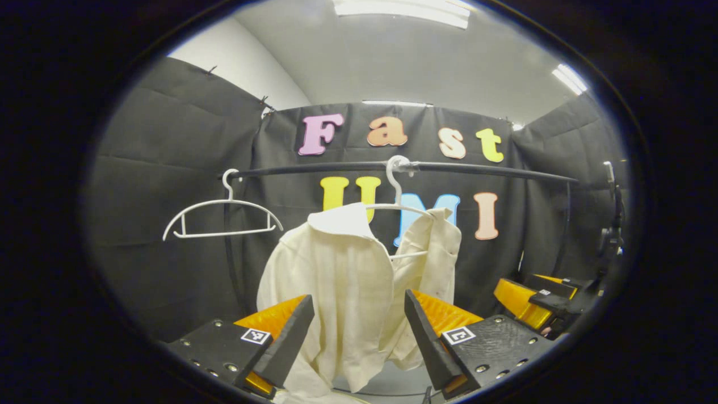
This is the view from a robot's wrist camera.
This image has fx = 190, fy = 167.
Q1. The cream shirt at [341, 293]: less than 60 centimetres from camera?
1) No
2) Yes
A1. 2) Yes

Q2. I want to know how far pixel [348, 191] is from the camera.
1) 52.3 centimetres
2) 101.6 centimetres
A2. 2) 101.6 centimetres

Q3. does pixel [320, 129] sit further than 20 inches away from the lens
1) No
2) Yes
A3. 2) Yes

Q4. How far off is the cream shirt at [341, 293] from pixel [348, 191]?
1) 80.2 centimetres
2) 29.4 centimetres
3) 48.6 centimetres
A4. 1) 80.2 centimetres

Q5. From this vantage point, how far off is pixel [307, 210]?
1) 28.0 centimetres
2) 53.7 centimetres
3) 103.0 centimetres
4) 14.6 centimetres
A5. 3) 103.0 centimetres

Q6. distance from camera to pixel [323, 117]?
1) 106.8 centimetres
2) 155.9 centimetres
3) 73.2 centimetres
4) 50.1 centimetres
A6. 1) 106.8 centimetres

